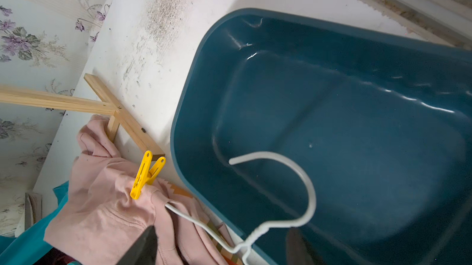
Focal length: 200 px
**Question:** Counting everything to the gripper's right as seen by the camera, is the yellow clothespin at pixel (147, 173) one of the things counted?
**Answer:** no

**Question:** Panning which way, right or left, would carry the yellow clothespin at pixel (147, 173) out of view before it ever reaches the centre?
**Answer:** right

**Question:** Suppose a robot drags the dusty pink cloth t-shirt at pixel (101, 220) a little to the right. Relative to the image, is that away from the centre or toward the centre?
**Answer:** toward the centre

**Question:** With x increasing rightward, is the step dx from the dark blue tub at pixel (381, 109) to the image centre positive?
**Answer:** no

